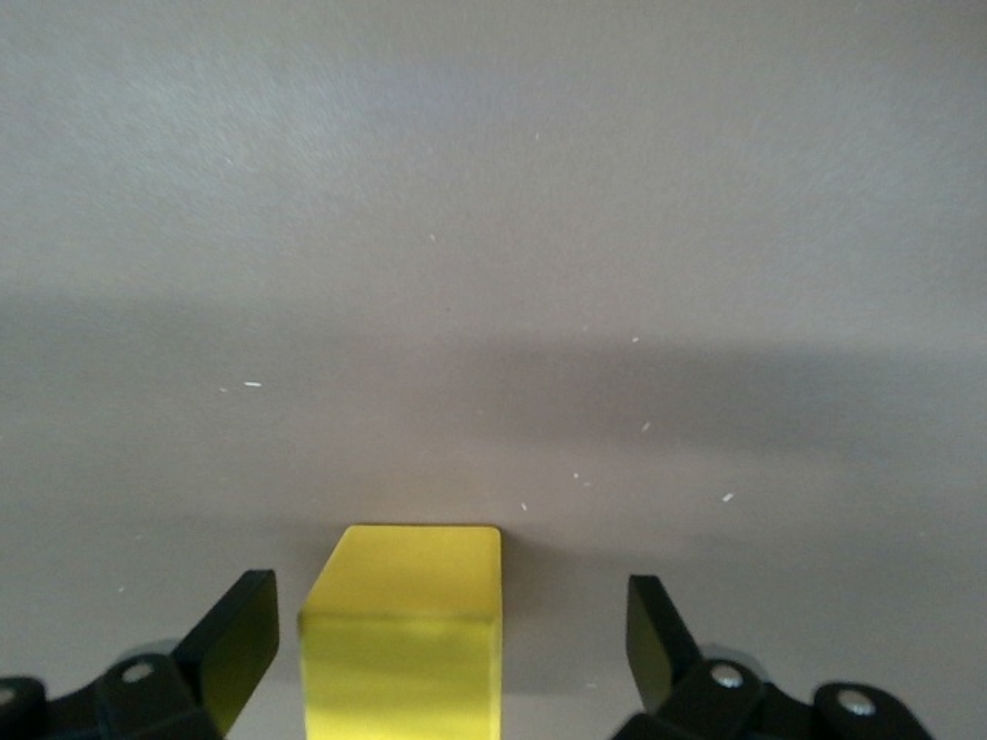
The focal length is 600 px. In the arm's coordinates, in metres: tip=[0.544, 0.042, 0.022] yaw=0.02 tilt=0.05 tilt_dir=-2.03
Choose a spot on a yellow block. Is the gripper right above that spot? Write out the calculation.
Yellow block: at (398, 620)
Spot straight below the gripper: (458, 589)
Offset right in the picture ≈ -0.013 m
Offset up in the picture ≈ 0.004 m
Picture right, in the arm's axes = (cos(yaw), sin(yaw)) = (cos(0.02), sin(0.02)) = (1.000, 0.020)
Picture up, in the arm's axes = (-sin(yaw), cos(yaw)) = (-0.020, 1.000)
Move = offset right · picture right + offset up · picture up = -0.013 · (1.000, 0.020) + 0.004 · (-0.020, 1.000) = (-0.013, 0.004) m
Target = tip + move = (0.544, 0.042) + (-0.013, 0.004) = (0.531, 0.046) m
Distance to move = √((-0.013)² + 0.004²) = 0.014 m
Lined up (within 0.02 m)? 0.014 < 0.02, so yes
